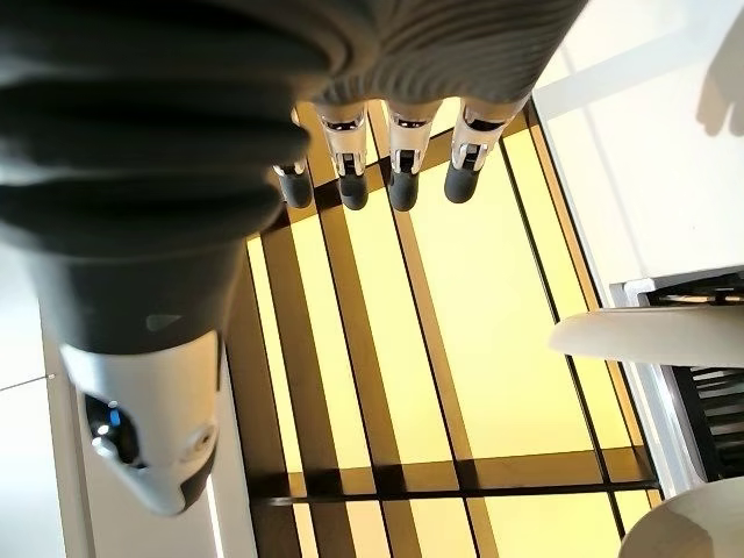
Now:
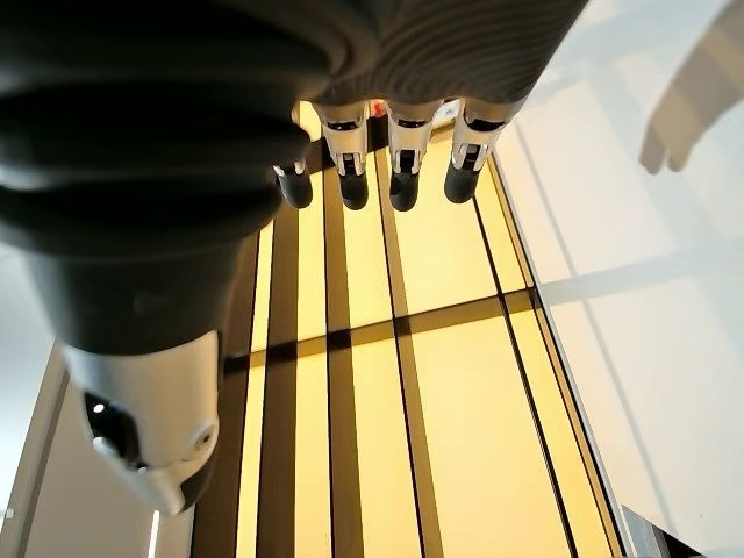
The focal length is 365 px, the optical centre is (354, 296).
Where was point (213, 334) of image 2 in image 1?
on the gripper
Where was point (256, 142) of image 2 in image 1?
on the gripper
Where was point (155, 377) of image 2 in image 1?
on the gripper
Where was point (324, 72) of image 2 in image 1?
on the gripper
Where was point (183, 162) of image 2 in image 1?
on the gripper
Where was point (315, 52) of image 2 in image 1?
on the gripper
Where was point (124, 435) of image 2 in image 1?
on the gripper
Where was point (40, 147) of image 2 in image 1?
on the gripper
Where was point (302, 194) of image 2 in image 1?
on the gripper
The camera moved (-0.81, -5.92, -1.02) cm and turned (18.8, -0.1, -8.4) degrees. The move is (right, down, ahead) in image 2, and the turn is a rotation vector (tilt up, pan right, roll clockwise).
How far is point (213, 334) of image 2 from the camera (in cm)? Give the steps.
Same point in image 1: it moves with the camera, so can't triangulate
Depth by eye ≈ 7.2 cm
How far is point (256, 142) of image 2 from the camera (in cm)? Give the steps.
Same point in image 1: it moves with the camera, so can't triangulate
Depth by eye ≈ 6.0 cm
